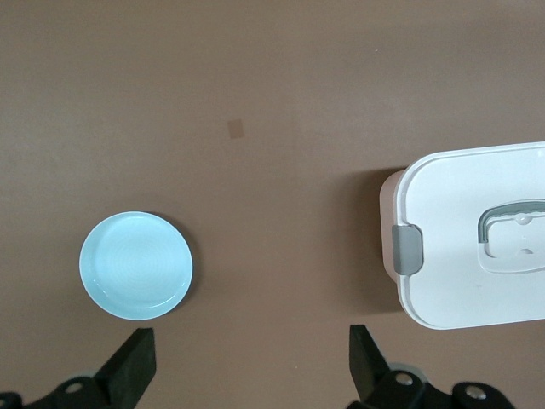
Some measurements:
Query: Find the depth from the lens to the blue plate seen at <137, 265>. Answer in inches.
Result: 22.1 inches.
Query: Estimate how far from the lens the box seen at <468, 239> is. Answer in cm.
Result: 42.0 centimetres.
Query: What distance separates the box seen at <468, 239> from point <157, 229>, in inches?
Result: 18.4 inches.
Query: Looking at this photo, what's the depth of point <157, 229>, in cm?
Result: 55.5 centimetres.
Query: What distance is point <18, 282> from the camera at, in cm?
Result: 56.0 centimetres.
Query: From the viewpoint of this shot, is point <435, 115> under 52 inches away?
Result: Yep.
